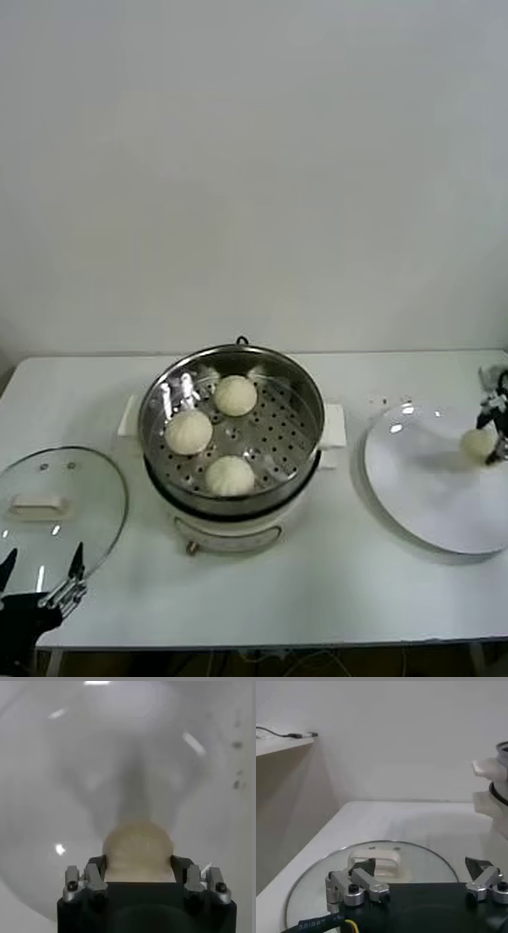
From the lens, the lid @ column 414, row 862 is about 43.2 centimetres away.
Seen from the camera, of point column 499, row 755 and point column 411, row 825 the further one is point column 411, row 825.
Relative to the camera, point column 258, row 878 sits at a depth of 103.6 centimetres.
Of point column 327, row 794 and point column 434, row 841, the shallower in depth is point column 434, row 841.
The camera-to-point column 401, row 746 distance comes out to 68.3 centimetres.
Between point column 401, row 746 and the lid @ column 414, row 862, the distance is 38.5 centimetres.
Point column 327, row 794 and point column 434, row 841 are 44.4 centimetres apart.
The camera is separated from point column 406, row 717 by 64.7 centimetres.
